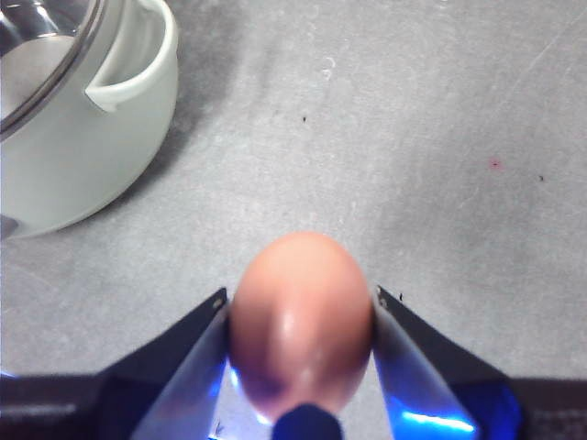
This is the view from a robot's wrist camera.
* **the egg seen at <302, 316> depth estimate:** 10.1cm
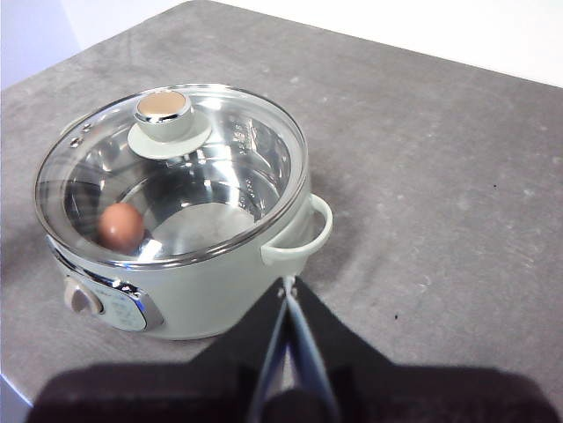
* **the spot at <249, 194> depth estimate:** 47.0cm
